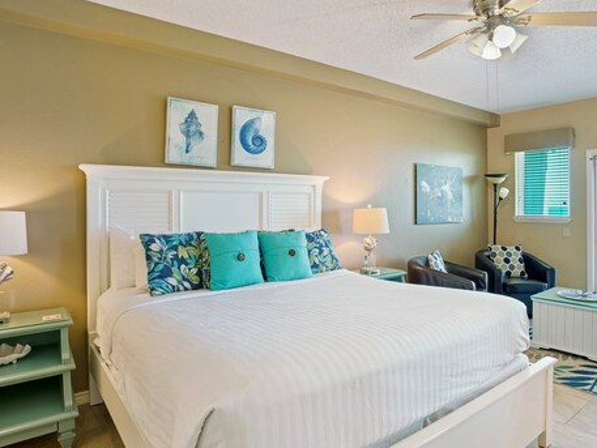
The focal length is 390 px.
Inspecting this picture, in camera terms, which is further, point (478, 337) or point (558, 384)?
point (558, 384)

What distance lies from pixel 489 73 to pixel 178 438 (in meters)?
4.10

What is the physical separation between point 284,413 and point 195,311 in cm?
99

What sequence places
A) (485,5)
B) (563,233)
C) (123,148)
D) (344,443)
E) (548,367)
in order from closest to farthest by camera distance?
(344,443) → (548,367) → (485,5) → (123,148) → (563,233)

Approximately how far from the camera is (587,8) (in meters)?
2.55

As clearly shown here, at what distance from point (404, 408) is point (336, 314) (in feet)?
1.84

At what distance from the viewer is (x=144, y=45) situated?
9.58 feet

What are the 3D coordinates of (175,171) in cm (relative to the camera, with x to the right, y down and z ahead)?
(-92, -39, 304)

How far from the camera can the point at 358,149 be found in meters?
4.25

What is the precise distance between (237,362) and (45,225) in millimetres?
2075

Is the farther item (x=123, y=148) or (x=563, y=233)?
(x=563, y=233)

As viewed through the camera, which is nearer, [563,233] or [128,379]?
[128,379]

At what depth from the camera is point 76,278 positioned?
2.77m

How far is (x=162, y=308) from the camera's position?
6.82 ft

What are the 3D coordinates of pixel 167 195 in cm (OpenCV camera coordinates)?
(-98, -21, 304)

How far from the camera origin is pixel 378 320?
1.71m

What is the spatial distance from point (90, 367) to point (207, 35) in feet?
8.35

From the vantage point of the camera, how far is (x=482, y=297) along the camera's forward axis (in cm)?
210

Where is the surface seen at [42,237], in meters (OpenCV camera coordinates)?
(-1.66, 0.09, 2.67)

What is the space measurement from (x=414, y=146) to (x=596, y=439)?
3.46 metres

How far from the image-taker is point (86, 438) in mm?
2355

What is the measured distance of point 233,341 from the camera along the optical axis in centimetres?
148

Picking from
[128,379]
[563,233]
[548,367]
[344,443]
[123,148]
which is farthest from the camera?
[563,233]
